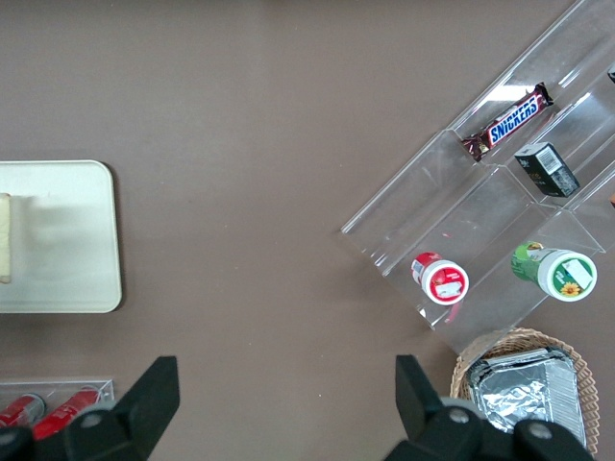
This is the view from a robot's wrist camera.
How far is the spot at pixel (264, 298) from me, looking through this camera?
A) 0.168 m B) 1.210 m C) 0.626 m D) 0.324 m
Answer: C
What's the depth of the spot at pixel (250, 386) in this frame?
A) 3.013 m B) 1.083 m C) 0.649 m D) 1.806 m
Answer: C
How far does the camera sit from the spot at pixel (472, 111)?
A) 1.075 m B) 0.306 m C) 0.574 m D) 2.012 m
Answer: C
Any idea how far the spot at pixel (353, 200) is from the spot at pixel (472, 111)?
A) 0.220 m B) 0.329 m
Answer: A
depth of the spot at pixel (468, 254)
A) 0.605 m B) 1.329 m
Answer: A
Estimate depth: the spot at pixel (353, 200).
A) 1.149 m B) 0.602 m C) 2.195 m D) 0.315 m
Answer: B
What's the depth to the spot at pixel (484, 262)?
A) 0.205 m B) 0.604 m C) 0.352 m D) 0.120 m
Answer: B
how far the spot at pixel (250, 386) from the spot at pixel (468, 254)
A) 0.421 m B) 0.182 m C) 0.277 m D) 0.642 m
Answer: A
